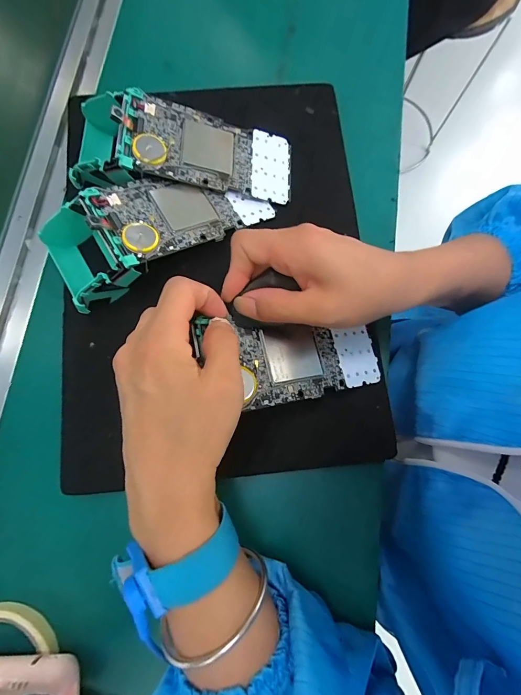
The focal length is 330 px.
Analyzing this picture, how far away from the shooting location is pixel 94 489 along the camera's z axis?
0.776ft

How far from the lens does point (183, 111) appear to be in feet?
0.868

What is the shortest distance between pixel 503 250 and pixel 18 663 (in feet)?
1.388

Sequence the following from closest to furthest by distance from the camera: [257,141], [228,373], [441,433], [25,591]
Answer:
1. [228,373]
2. [441,433]
3. [25,591]
4. [257,141]

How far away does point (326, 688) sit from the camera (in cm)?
14.2

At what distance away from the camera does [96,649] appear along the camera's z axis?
22.4cm

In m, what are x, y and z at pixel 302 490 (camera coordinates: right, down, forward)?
(0.033, 0.113, 0.259)

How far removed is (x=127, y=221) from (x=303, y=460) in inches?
8.52

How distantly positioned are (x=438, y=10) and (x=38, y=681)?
1.174m

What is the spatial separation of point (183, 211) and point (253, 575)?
0.245 meters

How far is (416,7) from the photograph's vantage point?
0.713m

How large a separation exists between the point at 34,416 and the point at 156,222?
0.613ft

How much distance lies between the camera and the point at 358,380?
9.70 inches

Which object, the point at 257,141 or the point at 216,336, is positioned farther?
the point at 257,141

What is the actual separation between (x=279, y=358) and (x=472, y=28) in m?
1.054

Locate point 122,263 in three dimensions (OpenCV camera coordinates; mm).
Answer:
(-94, -57, 224)

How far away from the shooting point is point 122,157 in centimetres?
23.9

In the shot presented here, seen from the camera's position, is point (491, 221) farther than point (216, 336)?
Yes

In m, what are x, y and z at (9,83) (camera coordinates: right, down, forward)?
(-0.925, -0.975, 1.217)

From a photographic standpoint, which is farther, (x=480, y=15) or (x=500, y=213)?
(x=480, y=15)

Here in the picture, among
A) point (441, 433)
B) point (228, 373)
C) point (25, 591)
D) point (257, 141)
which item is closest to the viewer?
point (228, 373)

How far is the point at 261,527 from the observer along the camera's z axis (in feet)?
0.781

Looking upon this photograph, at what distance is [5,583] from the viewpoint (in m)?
0.232
